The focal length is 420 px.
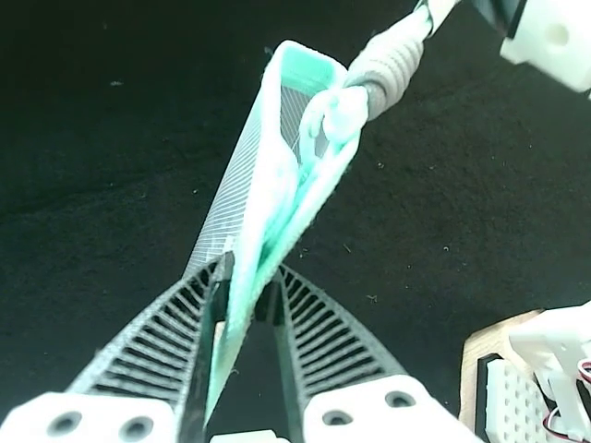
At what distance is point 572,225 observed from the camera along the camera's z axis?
0.30 metres

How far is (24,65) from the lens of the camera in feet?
1.16

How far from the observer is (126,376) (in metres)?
0.09

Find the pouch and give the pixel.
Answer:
[277,167]

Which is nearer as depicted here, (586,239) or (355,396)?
(355,396)

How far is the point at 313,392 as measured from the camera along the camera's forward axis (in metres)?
0.08

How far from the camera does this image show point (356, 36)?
1.359ft

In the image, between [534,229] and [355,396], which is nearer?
[355,396]

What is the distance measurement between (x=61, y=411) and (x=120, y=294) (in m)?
0.31

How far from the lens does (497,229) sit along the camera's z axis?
1.026 feet

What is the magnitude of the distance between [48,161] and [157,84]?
0.378 feet

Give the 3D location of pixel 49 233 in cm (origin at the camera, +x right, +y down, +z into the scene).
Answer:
(-20.1, 1.4, 35.9)

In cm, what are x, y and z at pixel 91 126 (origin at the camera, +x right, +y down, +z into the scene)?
(-16.9, -7.8, 36.9)

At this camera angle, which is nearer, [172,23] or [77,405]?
[77,405]

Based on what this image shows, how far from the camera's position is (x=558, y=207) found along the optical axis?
1.007ft

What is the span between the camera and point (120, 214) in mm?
366

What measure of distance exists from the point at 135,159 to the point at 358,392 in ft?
1.11

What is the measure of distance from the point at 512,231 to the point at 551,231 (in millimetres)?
25
